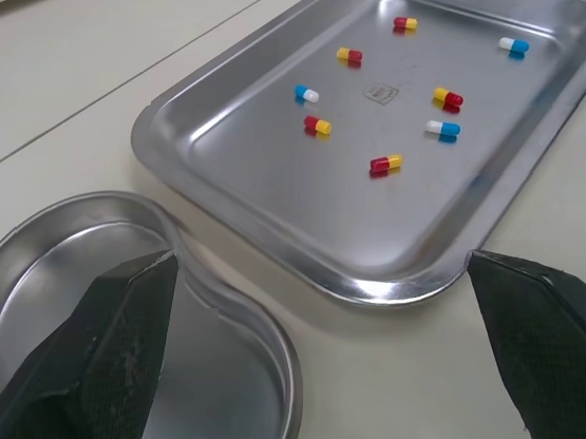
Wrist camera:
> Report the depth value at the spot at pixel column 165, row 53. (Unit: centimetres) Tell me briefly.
That's 34.6 centimetres.
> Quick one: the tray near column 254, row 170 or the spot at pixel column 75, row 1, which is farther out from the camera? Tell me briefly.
It would be the spot at pixel column 75, row 1.
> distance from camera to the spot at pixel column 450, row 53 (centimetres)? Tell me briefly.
Close to 31.6 centimetres.
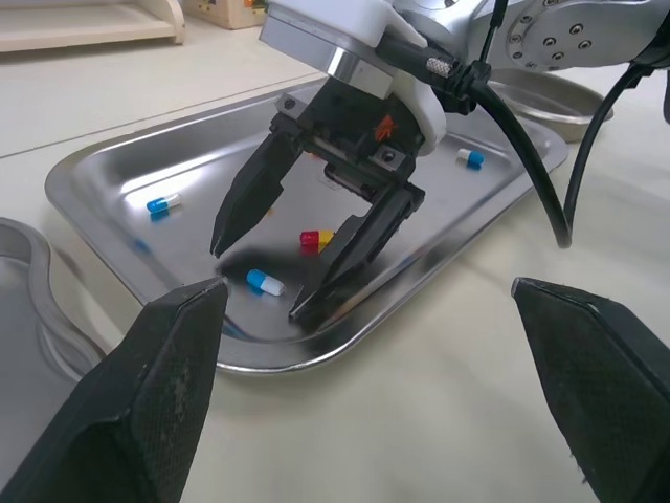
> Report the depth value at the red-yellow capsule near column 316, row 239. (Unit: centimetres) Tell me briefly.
That's 23.1 centimetres.
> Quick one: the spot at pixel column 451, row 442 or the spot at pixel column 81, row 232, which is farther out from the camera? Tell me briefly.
It would be the spot at pixel column 81, row 232.
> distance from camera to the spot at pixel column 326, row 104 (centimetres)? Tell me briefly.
Close to 18.7 centimetres.
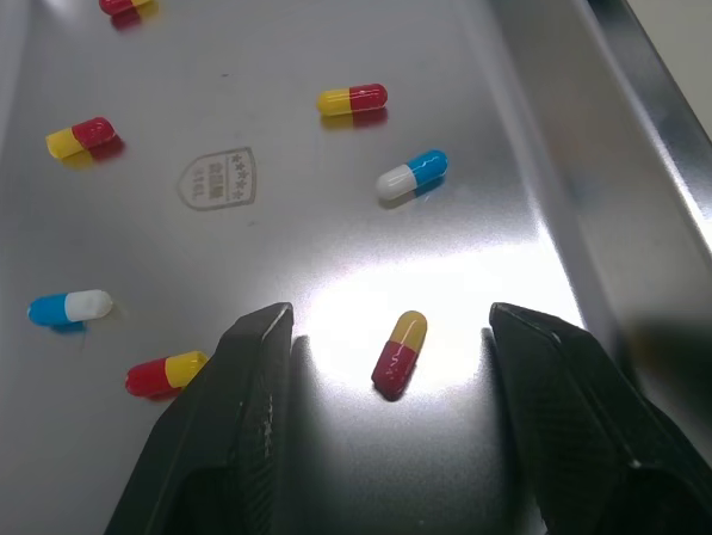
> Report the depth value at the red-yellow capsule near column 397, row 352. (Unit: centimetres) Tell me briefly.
That's 10.2 centimetres.
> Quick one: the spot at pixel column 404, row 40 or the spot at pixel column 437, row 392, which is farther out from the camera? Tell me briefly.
It would be the spot at pixel column 404, row 40.
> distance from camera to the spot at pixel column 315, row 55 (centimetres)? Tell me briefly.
Close to 15.3 centimetres.
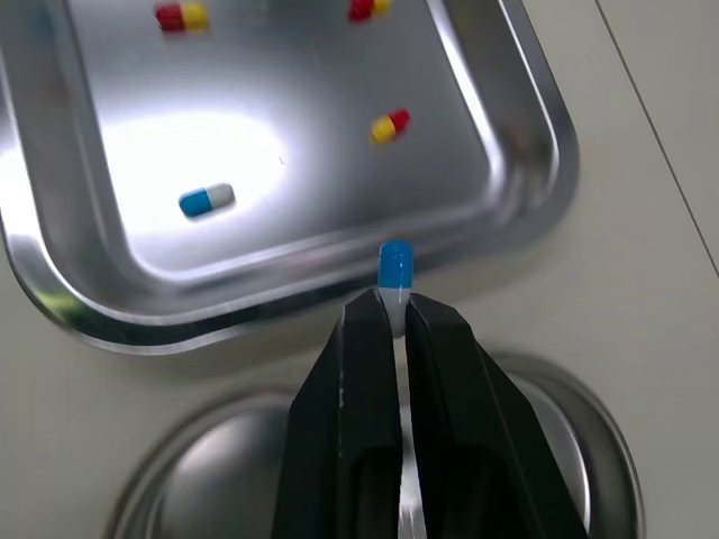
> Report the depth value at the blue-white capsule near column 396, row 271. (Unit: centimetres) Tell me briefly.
That's 10.2 centimetres.
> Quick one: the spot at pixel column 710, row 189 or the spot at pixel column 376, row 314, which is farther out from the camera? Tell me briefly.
It would be the spot at pixel column 710, row 189.
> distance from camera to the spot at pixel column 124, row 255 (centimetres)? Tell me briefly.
Close to 15.7 centimetres.
